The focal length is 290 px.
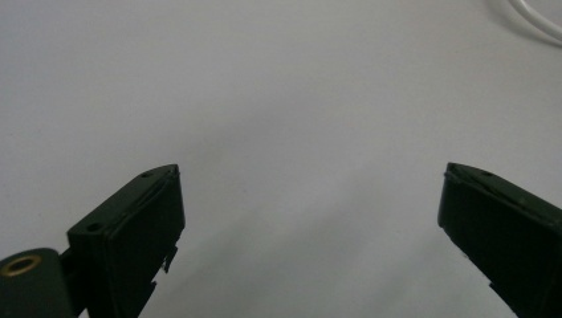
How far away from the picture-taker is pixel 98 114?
17.6 cm

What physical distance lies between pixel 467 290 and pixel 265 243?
8.8 centimetres

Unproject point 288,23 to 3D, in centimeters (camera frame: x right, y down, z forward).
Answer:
(0.6, -10.8, 22.7)

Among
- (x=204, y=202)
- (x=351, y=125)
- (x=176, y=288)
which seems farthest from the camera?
(x=351, y=125)

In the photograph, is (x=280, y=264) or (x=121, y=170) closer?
(x=280, y=264)

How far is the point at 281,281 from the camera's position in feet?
0.401

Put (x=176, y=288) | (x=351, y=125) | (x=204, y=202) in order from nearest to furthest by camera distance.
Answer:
1. (x=176, y=288)
2. (x=204, y=202)
3. (x=351, y=125)

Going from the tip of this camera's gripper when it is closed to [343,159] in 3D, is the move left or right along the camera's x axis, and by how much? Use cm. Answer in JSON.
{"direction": "right", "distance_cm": 2.4}

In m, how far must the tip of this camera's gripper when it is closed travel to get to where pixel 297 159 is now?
0.043

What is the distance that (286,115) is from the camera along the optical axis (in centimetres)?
17.3

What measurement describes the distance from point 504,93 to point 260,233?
0.181 meters

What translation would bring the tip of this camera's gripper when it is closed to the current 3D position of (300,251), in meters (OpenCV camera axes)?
(-0.001, 0.034, 0.016)

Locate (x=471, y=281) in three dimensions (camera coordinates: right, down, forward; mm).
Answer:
(82, 53, 123)

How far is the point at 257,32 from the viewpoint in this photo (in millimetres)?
221

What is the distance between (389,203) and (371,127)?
0.048 m

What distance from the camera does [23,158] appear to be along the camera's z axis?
159mm

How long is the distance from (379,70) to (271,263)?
0.479ft

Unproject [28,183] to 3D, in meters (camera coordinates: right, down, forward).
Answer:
(-0.133, 0.013, 0.150)

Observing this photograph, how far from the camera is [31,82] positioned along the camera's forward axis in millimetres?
192

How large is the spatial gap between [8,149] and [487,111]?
0.284 m

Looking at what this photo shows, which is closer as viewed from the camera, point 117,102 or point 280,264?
point 280,264

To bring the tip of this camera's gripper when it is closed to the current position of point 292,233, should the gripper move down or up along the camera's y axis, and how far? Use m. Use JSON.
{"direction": "down", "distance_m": 0.027}

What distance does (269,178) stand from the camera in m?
0.150

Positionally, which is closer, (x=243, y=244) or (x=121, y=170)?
(x=243, y=244)

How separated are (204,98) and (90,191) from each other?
8.2 centimetres

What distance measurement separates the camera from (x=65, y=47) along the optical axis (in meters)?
0.213

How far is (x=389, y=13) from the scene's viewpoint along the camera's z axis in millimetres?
236
